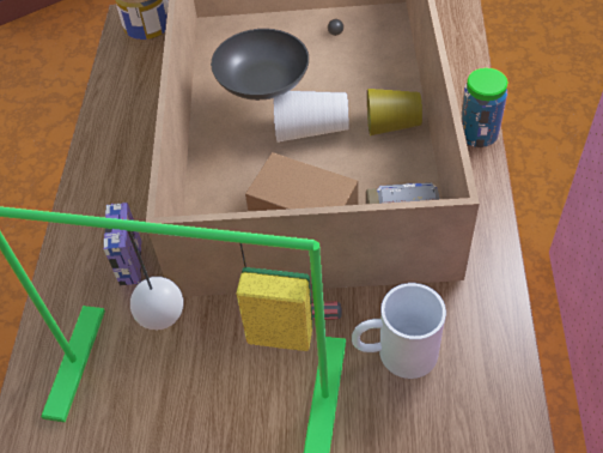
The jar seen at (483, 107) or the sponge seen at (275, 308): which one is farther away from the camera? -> The jar
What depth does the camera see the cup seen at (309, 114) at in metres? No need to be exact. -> Approximately 1.2 meters
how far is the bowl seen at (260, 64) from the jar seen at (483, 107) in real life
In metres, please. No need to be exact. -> Approximately 0.3 meters
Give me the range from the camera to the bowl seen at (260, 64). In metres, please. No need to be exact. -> Approximately 1.2 meters
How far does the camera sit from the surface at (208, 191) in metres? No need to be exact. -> Approximately 1.2 meters
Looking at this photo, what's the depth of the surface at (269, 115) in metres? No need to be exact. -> Approximately 1.3 meters
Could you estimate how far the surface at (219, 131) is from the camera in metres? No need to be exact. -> Approximately 1.3 meters
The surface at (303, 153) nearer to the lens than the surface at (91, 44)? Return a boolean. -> True
